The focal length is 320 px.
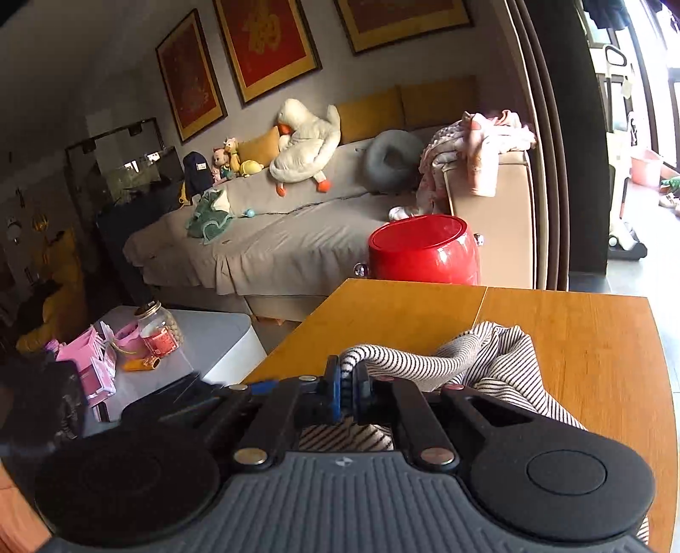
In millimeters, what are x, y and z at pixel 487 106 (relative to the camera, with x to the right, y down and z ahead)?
(699, -882, 1241)

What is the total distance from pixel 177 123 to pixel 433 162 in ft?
8.444

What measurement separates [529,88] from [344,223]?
83.6cm

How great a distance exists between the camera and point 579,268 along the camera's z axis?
1.135m

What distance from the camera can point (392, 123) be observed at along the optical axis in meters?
1.471

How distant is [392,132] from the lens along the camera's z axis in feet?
4.349

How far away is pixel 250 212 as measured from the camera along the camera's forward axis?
1.943 metres

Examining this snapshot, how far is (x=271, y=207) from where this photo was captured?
6.377 ft

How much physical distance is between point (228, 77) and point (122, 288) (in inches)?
76.67

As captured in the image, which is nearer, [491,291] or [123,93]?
[491,291]

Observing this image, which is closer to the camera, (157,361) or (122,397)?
(122,397)

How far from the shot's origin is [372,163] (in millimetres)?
1406

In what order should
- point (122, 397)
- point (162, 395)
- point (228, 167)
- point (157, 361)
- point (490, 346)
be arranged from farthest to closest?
point (228, 167), point (157, 361), point (122, 397), point (490, 346), point (162, 395)

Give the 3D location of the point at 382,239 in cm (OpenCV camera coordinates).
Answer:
(8.4, -10.6, 68.9)

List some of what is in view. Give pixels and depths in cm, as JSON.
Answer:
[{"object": "low grey side table", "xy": [212, 340], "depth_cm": 80.9}, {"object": "striped garment", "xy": [502, 362], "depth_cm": 25.4}, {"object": "red round pot", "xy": [425, 255], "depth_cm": 58.8}]

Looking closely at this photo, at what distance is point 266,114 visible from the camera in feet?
6.178

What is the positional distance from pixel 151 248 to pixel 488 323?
7.831 feet

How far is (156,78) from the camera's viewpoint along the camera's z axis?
83.69 inches
